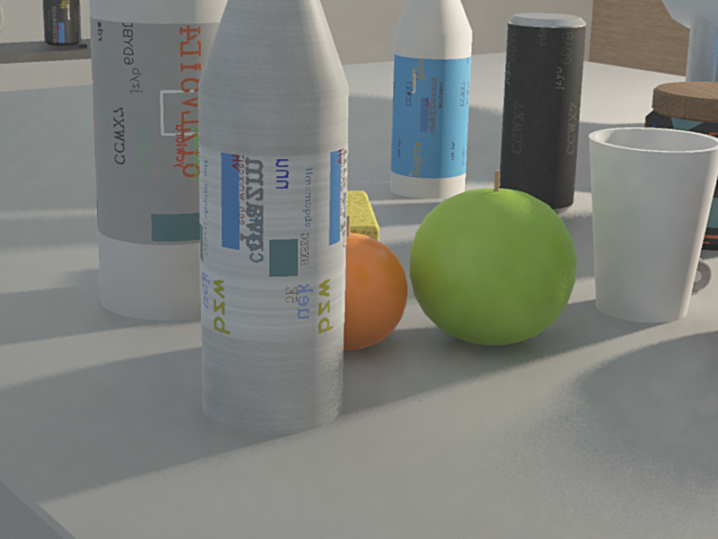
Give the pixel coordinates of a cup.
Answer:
[649, 218]

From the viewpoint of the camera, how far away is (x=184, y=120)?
0.631m

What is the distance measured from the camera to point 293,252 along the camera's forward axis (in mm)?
503

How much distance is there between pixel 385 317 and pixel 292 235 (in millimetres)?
112

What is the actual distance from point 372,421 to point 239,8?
0.178 meters

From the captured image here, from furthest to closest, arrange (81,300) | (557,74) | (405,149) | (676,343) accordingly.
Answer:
(405,149) > (557,74) > (81,300) > (676,343)

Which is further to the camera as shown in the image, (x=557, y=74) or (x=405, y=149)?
(x=405, y=149)

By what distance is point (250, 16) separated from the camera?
48.8cm

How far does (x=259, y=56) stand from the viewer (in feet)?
1.593

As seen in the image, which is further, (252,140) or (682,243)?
(682,243)

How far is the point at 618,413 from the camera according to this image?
55.3 cm

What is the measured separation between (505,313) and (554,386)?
0.137ft

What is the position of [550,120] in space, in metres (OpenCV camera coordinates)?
(0.130, -0.101, 0.869)

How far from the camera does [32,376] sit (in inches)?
22.78

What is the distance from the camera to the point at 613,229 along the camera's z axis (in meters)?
0.662

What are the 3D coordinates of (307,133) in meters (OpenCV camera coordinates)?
(-0.020, -0.052, 0.492)

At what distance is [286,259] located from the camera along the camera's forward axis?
1.651 ft

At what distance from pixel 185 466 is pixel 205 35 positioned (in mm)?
231
